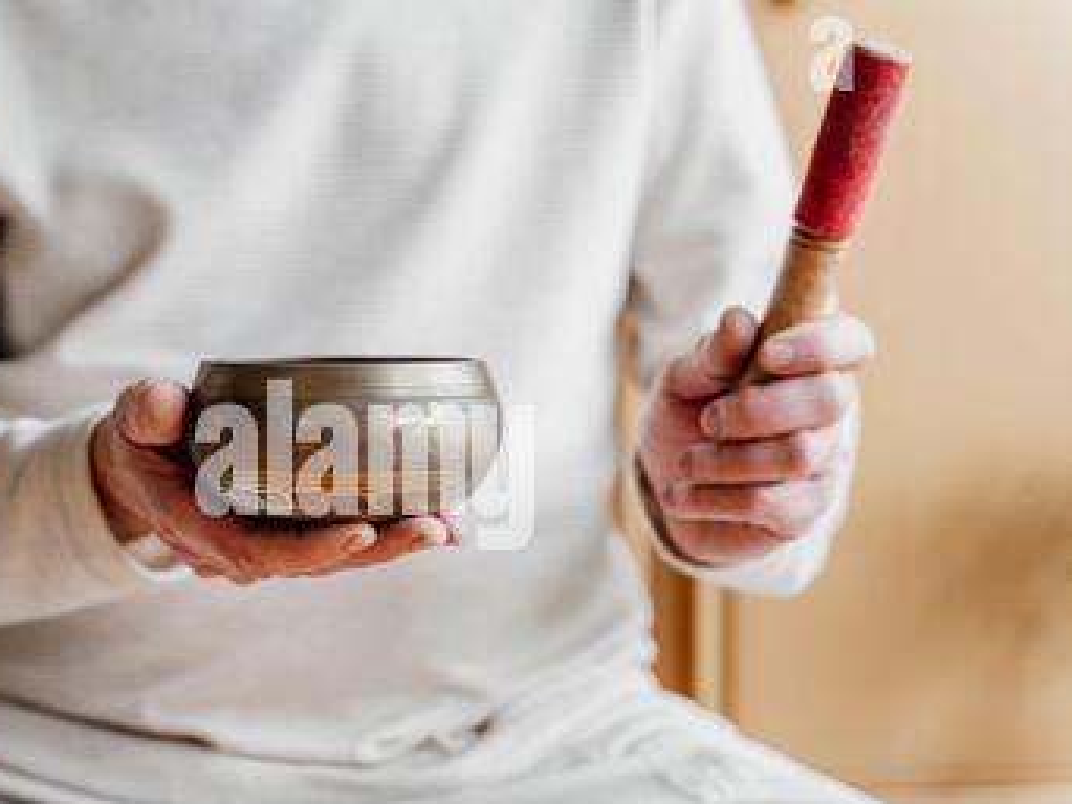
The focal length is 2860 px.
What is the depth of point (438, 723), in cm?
147.3
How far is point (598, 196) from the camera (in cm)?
152.7
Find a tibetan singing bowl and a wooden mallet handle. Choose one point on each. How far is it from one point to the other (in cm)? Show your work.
Tibetan singing bowl: at (344, 434), depth ≈ 119.1 cm
Wooden mallet handle: at (834, 186), depth ≈ 127.8 cm
Gap in the image plane ≈ 24.6 cm
Depth gap = 127.8 − 119.1 = 8.7 cm
Distance = √(gap in the image plane² + depth gap²) = √(24.6² + 8.7²) = 26.1 cm
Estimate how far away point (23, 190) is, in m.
1.505
